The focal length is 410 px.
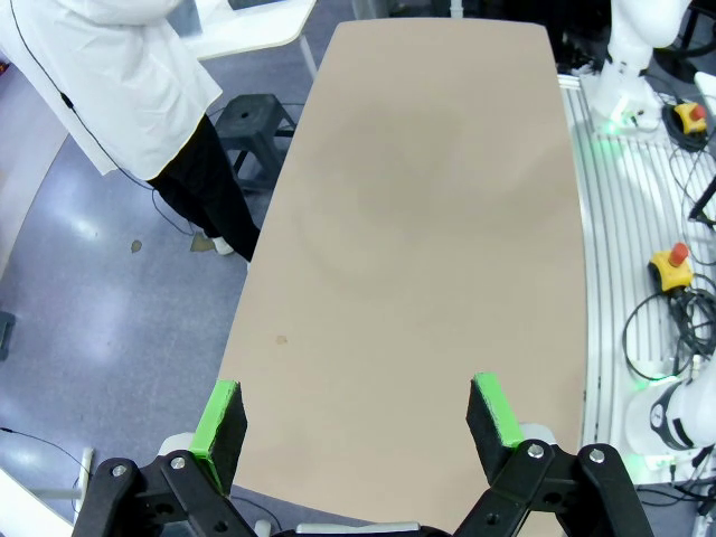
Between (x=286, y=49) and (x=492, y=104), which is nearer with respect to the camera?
(x=492, y=104)

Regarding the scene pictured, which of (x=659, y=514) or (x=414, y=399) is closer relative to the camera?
(x=414, y=399)

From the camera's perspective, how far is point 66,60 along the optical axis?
656 millimetres

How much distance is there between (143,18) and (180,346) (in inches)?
55.92

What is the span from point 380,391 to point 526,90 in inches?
28.35

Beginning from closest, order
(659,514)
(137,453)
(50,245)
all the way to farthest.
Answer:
(659,514) < (137,453) < (50,245)

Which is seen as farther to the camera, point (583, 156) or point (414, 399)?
point (583, 156)

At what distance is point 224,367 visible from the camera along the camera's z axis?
67.2 cm

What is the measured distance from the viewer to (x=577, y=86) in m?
0.958

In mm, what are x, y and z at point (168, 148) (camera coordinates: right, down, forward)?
(-501, -337, 962)

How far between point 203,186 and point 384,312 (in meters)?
0.803

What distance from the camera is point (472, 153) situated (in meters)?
0.755

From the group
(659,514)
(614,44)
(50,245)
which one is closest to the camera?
(614,44)

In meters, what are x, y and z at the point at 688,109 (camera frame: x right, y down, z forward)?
(0.914, -0.458, 0.776)

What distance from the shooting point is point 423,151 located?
2.554 ft

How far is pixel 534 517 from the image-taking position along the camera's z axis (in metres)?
0.482

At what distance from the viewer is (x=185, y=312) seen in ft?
5.878

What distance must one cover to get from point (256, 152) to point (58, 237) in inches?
67.91

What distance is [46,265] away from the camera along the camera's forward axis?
2167 mm

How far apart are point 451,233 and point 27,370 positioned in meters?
2.591

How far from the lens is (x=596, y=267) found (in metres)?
0.751

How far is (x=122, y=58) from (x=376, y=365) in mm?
863

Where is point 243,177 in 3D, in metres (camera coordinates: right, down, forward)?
(-0.591, -0.508, 2.013)
